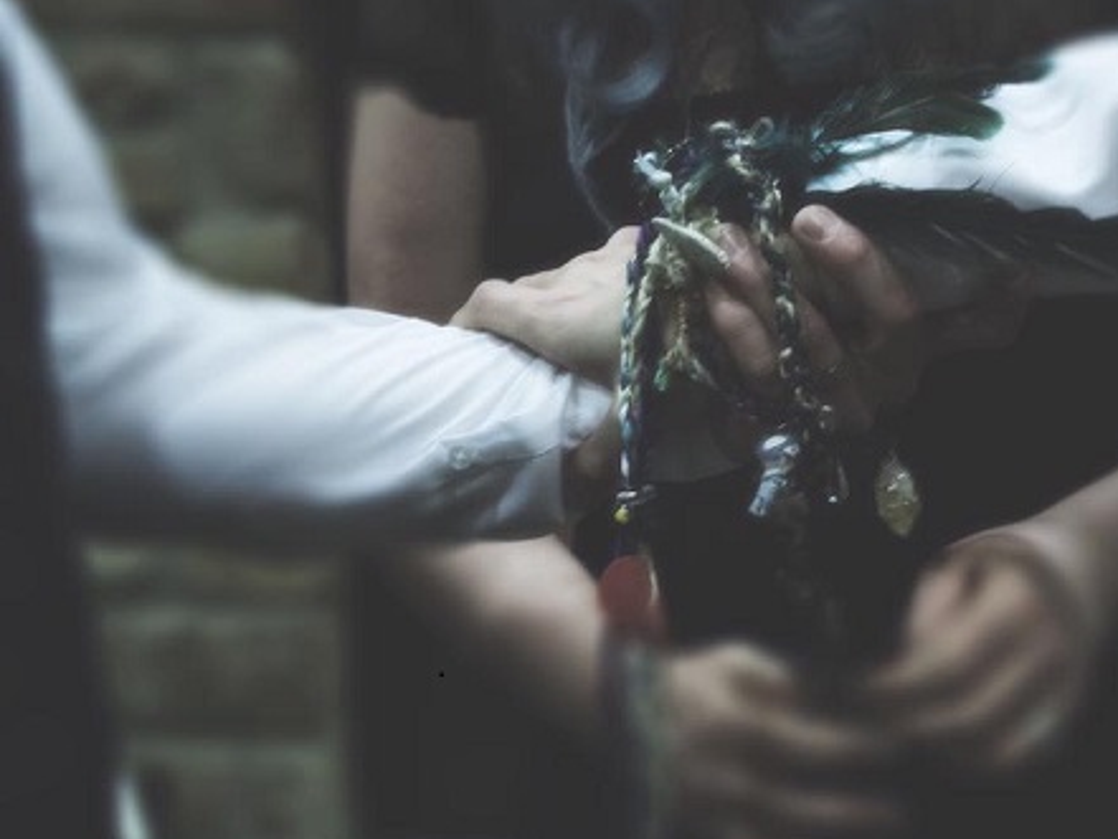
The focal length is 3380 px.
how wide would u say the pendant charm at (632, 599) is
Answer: 0.03 m
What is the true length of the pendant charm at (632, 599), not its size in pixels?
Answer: 0.04 m
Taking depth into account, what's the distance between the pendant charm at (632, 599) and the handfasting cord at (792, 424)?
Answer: 0.12 m
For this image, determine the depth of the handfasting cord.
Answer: 1.57 m
